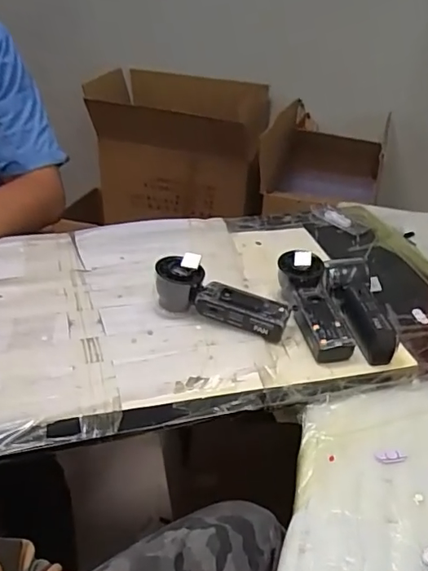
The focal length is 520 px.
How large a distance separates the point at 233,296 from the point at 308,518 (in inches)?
10.75

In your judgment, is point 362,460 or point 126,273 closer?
point 362,460

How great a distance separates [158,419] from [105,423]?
5.0 centimetres

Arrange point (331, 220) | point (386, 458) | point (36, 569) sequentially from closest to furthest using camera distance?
point (36, 569), point (386, 458), point (331, 220)

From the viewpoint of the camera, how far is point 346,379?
0.55m

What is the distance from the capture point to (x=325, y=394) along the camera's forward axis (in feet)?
1.72

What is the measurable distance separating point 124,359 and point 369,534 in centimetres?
30.3

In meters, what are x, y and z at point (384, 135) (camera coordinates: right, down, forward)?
(0.573, -0.496, 1.762)

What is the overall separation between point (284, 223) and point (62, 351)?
48.0cm

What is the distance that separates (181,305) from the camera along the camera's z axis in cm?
62.8

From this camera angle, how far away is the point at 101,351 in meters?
0.57

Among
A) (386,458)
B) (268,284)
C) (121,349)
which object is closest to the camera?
(386,458)

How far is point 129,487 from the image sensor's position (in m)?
1.28

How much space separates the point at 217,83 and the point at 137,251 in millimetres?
1307

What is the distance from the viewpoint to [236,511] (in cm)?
53.1

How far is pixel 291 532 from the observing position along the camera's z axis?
40.2cm

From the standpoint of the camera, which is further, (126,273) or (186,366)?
(126,273)

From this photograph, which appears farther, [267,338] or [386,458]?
[267,338]

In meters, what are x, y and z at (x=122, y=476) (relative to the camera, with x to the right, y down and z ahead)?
(-0.233, 0.488, 1.285)

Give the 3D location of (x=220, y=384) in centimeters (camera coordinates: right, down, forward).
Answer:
(0.7, 10.4, 53.0)

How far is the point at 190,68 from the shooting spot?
2.01 m

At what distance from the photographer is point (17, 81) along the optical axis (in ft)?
2.96

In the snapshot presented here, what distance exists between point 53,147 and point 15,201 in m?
0.14
